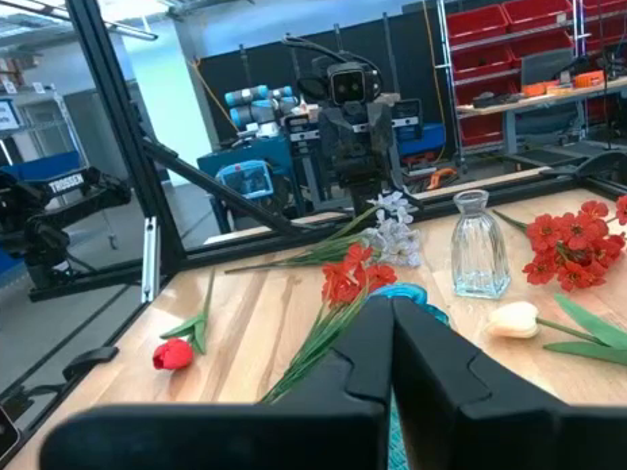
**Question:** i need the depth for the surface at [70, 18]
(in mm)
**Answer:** 698 mm

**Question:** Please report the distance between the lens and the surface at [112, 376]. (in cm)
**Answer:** 51.0 cm

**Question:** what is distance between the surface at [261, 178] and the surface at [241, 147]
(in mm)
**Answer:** 231 mm

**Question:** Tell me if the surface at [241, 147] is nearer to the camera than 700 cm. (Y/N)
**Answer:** Y

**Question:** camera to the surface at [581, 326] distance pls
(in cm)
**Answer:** 36.5 cm

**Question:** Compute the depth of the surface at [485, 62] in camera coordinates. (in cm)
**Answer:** 409.7 cm

